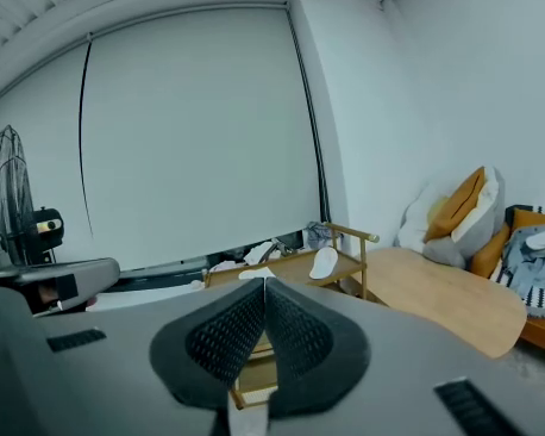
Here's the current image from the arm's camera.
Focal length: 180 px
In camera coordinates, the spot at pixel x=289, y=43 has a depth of 103.9 centimeters.
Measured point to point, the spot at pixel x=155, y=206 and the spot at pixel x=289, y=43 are 159.8 centimeters apart.
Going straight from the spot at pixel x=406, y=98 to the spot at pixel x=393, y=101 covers 20.8 centimeters.
